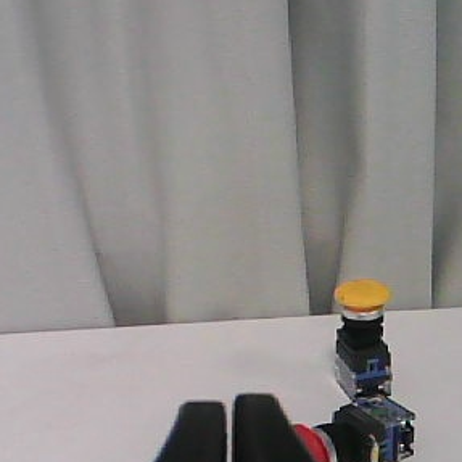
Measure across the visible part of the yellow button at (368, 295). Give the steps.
Real span ≈ 3.6 cm
Endpoints: (335, 295), (390, 295)
Span in the image = 390 − 335 = 55 px
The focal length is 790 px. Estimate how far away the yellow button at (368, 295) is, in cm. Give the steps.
Distance = focal length × real span ÷ span in the image = 790 × 3.6 ÷ 55 = 51.7 cm
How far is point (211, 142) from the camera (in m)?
0.617
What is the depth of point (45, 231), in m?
0.650
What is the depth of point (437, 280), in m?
0.685
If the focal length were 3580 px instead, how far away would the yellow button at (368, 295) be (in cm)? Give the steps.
Distance = focal length × real span ÷ span in the image = 3580 × 3.6 ÷ 55 = 234.3 cm
